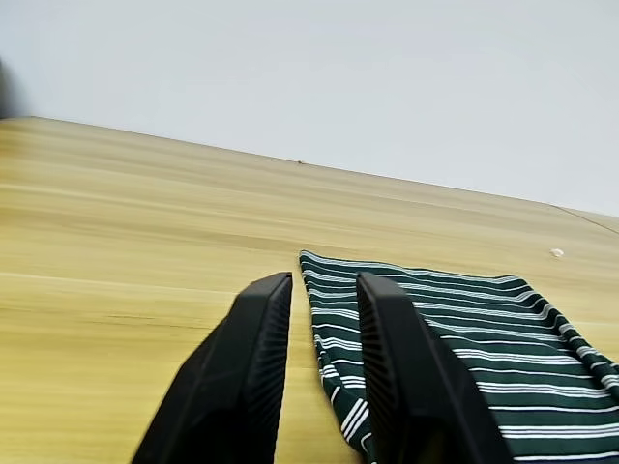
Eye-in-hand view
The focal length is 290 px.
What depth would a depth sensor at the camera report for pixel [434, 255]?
roughly 421 mm

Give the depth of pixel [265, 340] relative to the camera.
roughly 65 mm

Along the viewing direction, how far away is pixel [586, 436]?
roughly 195 mm

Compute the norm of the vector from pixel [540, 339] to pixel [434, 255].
roughly 163 mm

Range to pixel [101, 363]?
roughly 182 mm

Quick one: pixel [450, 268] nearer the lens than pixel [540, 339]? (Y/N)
N

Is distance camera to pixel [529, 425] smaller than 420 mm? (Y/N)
Y

